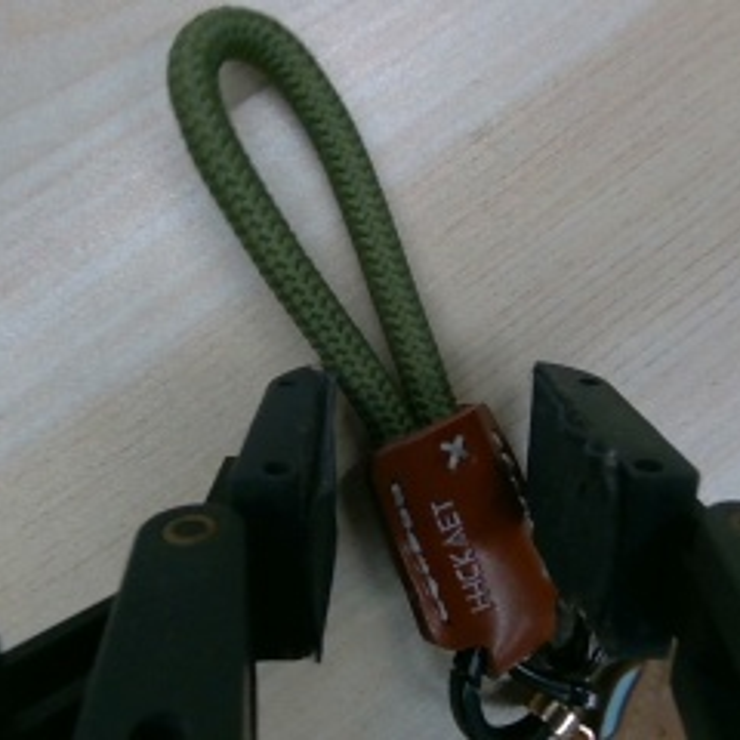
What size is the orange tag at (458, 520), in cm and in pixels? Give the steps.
Real size: about 3.6 cm
Opposite edges: (428, 430), (507, 667)
Size in pixels = sqrt((507 - 428)^2 + (667 - 430)^2) = 250 px
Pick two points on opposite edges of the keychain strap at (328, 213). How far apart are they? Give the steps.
Real size: about 2.2 cm
Opposite edges: (251, 252), (378, 189)
Size in pixels = sqrt((378 - 251)^2 + (252 - 189)^2) = 142 px
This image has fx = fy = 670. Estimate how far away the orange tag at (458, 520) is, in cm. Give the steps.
Distance from the camera = focal length * real size / size in pixels = 670 * 3.6 / 250 = 9.6 cm
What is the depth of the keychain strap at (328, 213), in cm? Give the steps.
Distance from the camera = focal length * real size / size in pixels = 670 * 2.2 / 142 = 10.4 cm
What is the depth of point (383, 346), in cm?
11.1
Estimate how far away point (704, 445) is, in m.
0.12
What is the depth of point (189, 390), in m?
0.11
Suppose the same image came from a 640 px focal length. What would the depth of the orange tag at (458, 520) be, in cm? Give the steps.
Distance from the camera = focal length * real size / size in pixels = 640 * 3.6 / 250 = 9.2 cm
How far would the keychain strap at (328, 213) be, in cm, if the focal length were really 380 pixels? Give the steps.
Distance from the camera = focal length * real size / size in pixels = 380 * 2.2 / 142 = 5.9 cm
